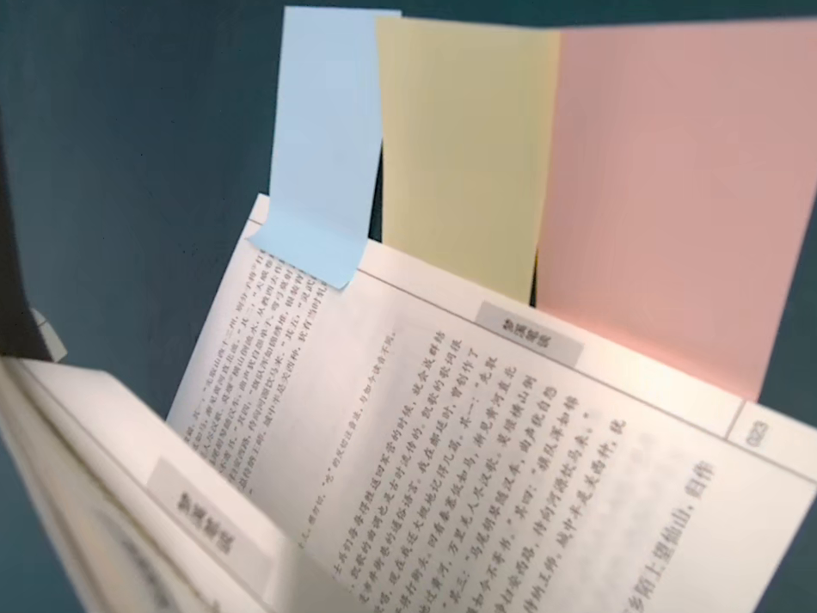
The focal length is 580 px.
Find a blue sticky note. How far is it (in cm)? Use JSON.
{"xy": [323, 144], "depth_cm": 20.3}
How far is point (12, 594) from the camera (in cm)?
28.0
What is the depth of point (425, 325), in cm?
16.9
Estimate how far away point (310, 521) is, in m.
0.180
